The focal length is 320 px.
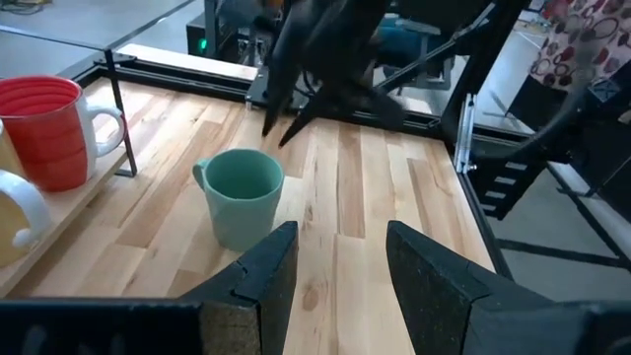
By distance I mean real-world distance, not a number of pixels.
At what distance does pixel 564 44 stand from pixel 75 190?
128.19 inches

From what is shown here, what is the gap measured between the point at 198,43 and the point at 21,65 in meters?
1.477

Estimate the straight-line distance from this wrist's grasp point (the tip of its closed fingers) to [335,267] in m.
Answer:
0.303

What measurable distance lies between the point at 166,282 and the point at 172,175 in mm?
180

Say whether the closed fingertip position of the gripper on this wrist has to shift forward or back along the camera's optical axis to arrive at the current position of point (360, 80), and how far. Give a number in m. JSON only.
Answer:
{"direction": "forward", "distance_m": 0.154}

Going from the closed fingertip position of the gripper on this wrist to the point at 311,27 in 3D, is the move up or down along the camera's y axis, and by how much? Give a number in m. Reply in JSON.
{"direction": "up", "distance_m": 0.120}

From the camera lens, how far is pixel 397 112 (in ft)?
0.890

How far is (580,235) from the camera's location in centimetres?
189.6

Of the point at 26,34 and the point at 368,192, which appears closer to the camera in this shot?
the point at 368,192

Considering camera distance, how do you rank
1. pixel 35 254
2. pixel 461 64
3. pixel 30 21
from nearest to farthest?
1. pixel 35 254
2. pixel 461 64
3. pixel 30 21

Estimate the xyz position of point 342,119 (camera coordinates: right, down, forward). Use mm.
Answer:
(54, -129, 681)

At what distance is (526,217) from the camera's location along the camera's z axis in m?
1.941

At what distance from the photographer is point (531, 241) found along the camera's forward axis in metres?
1.782

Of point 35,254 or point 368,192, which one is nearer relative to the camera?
point 35,254

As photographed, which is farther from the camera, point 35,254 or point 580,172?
point 580,172

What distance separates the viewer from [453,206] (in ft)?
1.736

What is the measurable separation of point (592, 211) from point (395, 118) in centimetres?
255.8

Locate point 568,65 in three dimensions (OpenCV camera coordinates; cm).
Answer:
(194.5, -89.0, 244.6)

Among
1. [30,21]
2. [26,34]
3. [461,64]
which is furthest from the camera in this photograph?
[30,21]

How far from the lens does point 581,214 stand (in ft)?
6.750

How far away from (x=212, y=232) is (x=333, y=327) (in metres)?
0.189

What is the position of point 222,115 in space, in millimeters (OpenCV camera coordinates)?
(-184, -125, 619)

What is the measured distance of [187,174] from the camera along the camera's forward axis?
1.576ft

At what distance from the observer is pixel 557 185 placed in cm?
228.5

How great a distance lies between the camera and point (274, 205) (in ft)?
1.197

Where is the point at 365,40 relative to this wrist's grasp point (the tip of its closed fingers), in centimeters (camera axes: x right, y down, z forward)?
(2.6, -12.3, 12.8)

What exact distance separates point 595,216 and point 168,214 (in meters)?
2.618
